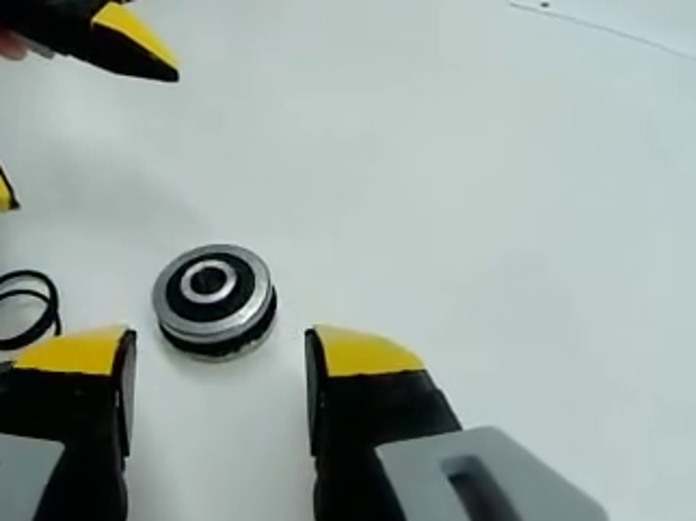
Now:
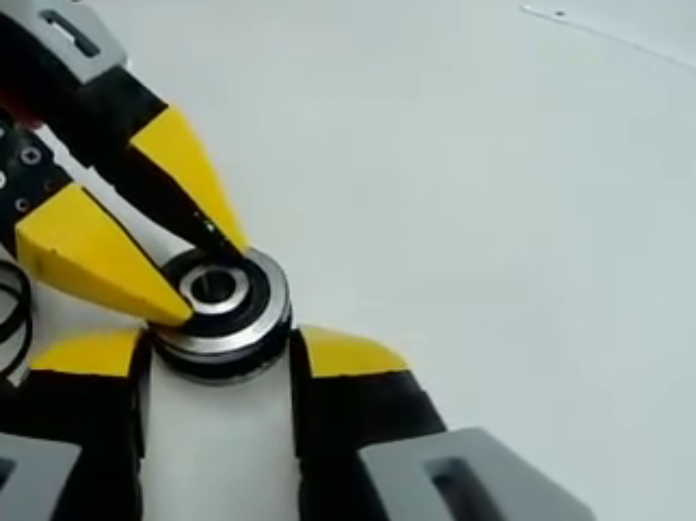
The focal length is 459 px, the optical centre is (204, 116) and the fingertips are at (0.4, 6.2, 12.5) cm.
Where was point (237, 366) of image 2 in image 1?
[231, 344]
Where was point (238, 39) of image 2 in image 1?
[237, 52]
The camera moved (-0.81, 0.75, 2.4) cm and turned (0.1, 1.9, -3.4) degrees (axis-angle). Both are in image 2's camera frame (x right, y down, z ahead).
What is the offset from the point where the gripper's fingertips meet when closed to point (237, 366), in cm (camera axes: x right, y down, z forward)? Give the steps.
Same point in image 1: (231, 344)
Lens distortion: noticeable, but triangulation still works here
Corrected for the turn = (231, 344) rotated by (-0.1, -1.9, 3.4) degrees = (202, 346)
Parallax in x = 202 − 237 = -35 px
Pixels from centre = 202 − 204 = -2 px
Depth = (focal length × move right − pixels from centre × move ahead) ÷ parallax = (459 × (-0.81) − (-2) × 2.4) ÷ (-35) = (-371.79 − (-4.8)) ÷ (-35) = -366.99 ÷ (-35) = 10.5 cm
Right of the camera ≈ 0.9 cm
Down from the camera ≈ 6.4 cm
From the fingertips = (right, down, depth) − fingertips = (0.9, 6.4, 10.5) − (0.4, 6.2, 12.5) = (0.5, 0.2, -2.0) cm
Between the fingers? yes
